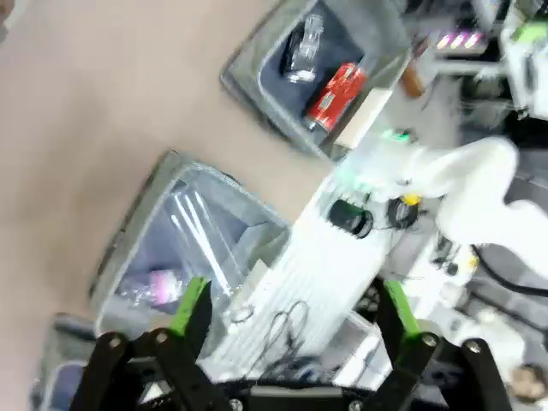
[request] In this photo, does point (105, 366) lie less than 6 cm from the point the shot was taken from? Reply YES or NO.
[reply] NO
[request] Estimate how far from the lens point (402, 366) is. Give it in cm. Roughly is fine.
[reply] around 8 cm
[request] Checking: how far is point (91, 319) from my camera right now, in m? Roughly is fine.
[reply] around 0.41 m
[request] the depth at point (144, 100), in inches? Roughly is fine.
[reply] around 15 in
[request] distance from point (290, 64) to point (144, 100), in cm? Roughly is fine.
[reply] around 23 cm
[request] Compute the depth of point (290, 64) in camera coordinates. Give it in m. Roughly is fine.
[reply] around 0.44 m
